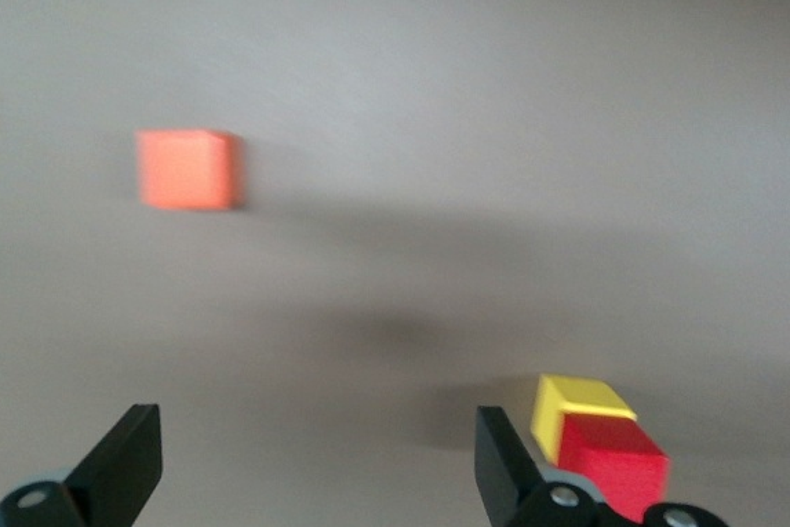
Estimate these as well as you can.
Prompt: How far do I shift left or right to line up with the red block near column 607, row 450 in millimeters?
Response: 164 mm right

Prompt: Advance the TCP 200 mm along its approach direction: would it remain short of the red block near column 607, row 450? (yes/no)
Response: no

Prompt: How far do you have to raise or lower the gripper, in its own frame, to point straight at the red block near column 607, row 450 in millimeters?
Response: 93 mm down

